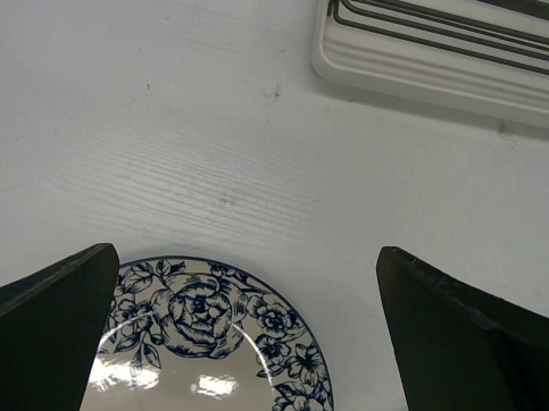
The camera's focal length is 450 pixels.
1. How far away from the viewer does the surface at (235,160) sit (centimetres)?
32.5 cm
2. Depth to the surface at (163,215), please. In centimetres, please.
31.3 cm
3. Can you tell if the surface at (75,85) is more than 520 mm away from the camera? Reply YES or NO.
NO
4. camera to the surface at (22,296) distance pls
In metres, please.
0.092 m
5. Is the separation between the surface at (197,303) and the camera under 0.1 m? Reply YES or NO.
NO
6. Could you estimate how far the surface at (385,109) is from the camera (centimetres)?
34.8 cm
